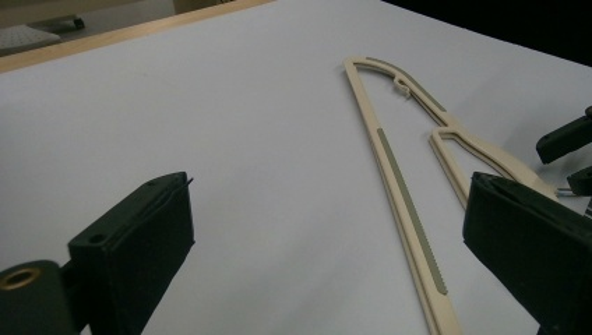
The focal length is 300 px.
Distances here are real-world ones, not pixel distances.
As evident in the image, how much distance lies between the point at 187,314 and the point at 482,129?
0.300 metres

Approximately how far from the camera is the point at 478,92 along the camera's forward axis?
34.3 cm

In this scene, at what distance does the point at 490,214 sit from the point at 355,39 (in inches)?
15.67

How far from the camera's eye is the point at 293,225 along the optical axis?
0.208m

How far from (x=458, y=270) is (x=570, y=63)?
0.399 metres

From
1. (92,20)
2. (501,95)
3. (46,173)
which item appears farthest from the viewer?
(92,20)

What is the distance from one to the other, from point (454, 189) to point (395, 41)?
276 mm

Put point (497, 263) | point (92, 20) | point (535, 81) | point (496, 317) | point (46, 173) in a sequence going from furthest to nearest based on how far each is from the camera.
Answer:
point (92, 20) → point (535, 81) → point (46, 173) → point (496, 317) → point (497, 263)

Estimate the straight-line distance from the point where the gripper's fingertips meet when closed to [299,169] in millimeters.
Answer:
133

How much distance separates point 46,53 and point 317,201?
424 mm

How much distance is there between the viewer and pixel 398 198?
22.5cm

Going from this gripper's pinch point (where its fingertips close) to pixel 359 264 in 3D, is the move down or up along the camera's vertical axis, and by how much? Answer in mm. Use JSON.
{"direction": "down", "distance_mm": 55}

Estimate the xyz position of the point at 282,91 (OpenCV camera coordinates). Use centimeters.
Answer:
(-1.3, -8.1, 32.4)

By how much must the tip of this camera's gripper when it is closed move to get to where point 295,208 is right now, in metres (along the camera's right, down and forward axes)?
(-0.010, 0.023, 0.105)

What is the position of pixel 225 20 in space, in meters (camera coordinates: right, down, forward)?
(-0.105, -0.222, 0.454)

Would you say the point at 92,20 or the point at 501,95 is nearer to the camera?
the point at 501,95

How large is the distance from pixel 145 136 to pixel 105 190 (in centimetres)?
6.3

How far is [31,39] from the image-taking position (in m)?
1.367

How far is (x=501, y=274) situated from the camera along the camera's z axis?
7.8 cm

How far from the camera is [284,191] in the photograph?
0.228m

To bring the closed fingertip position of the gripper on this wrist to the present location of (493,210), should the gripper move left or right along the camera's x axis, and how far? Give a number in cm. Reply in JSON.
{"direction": "right", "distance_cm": 4.2}

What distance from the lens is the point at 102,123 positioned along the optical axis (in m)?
0.273

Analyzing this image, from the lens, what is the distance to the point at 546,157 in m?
0.246

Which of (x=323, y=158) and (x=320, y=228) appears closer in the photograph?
(x=320, y=228)

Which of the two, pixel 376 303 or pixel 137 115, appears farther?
pixel 137 115

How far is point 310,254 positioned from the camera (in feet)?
0.633

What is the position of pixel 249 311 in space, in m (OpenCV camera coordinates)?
(-0.025, 0.081, 0.167)
